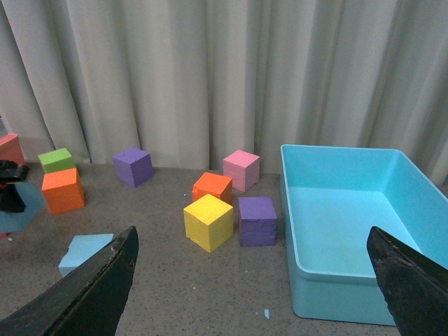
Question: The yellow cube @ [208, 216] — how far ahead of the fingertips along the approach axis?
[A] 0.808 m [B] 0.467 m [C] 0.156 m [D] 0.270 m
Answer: D

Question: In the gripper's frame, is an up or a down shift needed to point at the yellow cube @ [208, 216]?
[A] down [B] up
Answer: A

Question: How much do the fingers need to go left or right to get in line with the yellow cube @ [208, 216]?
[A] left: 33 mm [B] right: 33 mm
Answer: A

